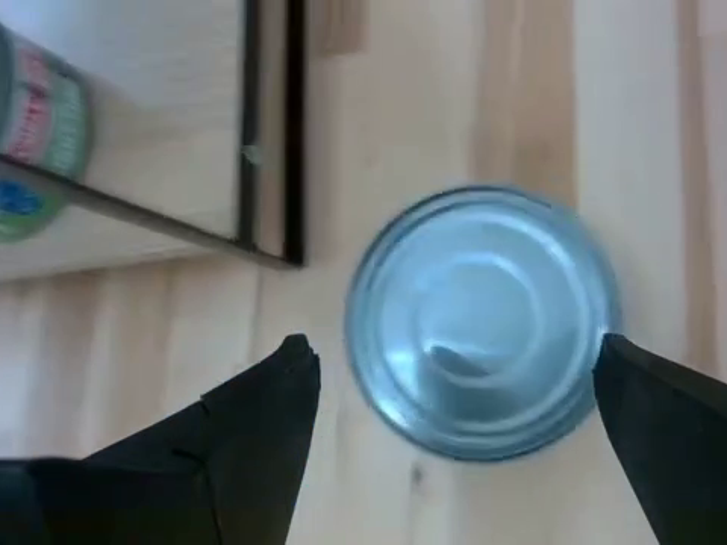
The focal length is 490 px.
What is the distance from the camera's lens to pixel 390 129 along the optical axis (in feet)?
0.673

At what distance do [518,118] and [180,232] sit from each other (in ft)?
0.423

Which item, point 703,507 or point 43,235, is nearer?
point 703,507

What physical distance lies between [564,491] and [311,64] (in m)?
0.201

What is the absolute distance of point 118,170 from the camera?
0.183 m

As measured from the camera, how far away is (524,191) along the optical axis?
17.8 centimetres

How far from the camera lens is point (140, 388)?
22.8 centimetres

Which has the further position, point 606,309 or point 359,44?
point 359,44

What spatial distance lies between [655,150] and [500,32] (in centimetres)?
7.8

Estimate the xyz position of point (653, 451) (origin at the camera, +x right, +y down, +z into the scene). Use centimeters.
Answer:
(4.9, 3.1, 7.8)

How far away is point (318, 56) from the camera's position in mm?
224

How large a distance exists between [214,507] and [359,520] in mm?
135

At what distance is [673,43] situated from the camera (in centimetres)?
16.9

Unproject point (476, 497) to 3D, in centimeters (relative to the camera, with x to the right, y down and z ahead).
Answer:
(4.0, 7.9, 16.7)

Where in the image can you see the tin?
(482,326)

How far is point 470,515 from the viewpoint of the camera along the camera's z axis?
0.167 m

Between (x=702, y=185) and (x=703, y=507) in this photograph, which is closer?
(x=703, y=507)

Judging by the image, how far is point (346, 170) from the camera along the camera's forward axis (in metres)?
0.209
